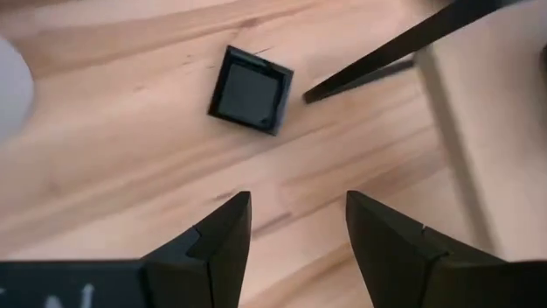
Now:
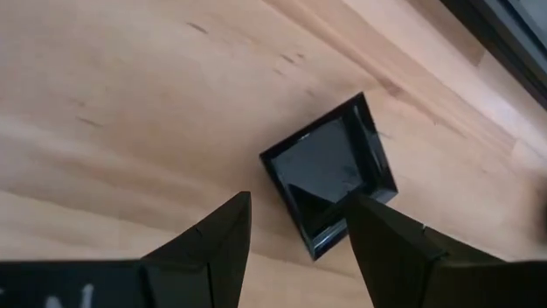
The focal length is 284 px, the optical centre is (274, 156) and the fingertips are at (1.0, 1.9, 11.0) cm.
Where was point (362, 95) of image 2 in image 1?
[229, 46]
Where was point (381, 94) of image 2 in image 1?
[245, 32]
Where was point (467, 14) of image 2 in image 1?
out of view
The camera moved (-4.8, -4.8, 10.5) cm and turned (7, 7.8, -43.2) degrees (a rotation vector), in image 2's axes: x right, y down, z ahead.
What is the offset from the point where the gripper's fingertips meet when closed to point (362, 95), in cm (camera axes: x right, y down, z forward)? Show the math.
In image 1: (229, 46)
Lens distortion: small
Without the rotation = (229, 46) rotated by (-7, -7.8, 43.2) degrees = (268, 66)
Disparity in x = 268 - 362 = -94 px
Pixels from centre = 268 - 274 = -6 px
Depth = (focal length * move right - pixels from centre * move ahead) / disparity = (284 * (-4.8) - (-6) * 10.5) / (-94) = (-1363.2 - (-63)) / (-94) = -1300.2 / (-94) = 13.8 cm
Right of the camera = (x - centre x) * depth / focal length = (362 - 274) * 13.8 / 284 = 4.3 cm
Down from the camera = (y - centre y) * depth / focal length = (95 - 156) * 13.8 / 284 = -3.0 cm
Offset = (right, down, depth) - fingertips = (4.3, -3.0, 13.8) - (1.0, 1.9, 11.0) = (3.3, -4.9, 2.8) cm
If I closed now, would that point be between the fingertips? no
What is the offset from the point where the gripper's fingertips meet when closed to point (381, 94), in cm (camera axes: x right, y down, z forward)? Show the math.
In image 1: (245, 32)
Lens distortion: small
Without the rotation = (245, 32) rotated by (-7, -7.8, 43.2) degrees = (289, 68)
Disparity in x = 289 - 381 = -92 px
Pixels from centre = 289 - 274 = 15 px
Depth = (focal length * move right - pixels from centre * move ahead) / disparity = (284 * (-4.8) - 15 * 10.5) / (-92) = (-1363.2 - 157.5) / (-92) = -1520.7 / (-92) = 16.5 cm
Right of the camera = (x - centre x) * depth / focal length = (381 - 274) * 16.5 / 284 = 6.2 cm
Down from the camera = (y - centre y) * depth / focal length = (94 - 156) * 16.5 / 284 = -3.6 cm
Offset = (right, down, depth) - fingertips = (6.2, -3.6, 16.5) - (1.0, 1.9, 11.0) = (5.2, -5.5, 5.5) cm
If I closed now, would that point be between the fingertips? no
